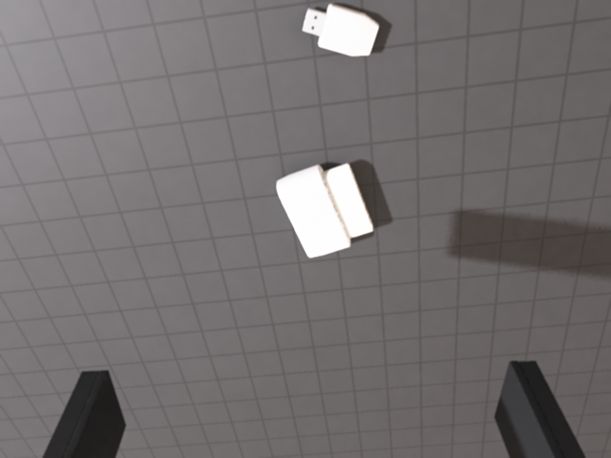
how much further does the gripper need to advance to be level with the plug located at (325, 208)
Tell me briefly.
0.097 meters more.
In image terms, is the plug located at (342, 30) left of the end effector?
no
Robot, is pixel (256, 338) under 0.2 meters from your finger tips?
yes
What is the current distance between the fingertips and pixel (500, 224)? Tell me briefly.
Estimated at 0.141 meters.
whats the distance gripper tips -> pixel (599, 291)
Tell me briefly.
My estimate: 0.190 meters.
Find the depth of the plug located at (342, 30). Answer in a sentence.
The plug located at (342, 30) sits about 0.186 meters away.
